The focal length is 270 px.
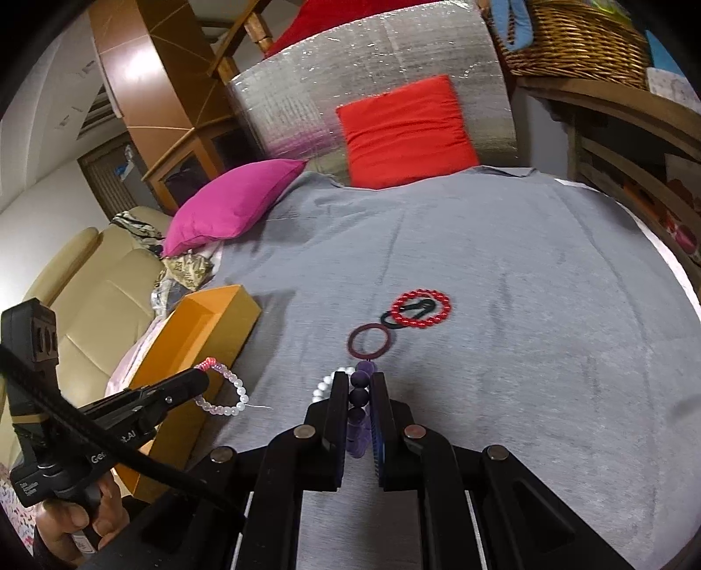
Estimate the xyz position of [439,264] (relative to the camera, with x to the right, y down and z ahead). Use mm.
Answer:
(118, -63, 362)

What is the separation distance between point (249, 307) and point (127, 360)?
0.55m

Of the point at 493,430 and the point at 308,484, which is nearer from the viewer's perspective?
the point at 308,484

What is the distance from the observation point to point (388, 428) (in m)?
0.08

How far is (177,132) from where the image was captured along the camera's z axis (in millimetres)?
711

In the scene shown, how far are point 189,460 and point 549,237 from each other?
0.60 meters

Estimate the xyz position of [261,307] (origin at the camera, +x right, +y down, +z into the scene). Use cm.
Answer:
(-16.4, -0.3, 45.0)

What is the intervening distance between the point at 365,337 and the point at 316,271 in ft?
0.65

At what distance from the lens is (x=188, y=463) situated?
272 millimetres

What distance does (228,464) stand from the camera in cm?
6.0

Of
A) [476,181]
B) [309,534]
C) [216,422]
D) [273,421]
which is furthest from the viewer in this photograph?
[476,181]

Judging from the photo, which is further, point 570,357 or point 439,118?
point 439,118

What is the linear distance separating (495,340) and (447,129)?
70.1cm

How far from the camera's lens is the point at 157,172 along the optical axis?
84.0 cm

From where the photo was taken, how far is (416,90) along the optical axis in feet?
2.11

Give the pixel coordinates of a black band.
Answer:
(387,319)

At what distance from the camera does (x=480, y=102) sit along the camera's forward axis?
2.082ft

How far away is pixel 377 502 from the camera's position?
0.18 m
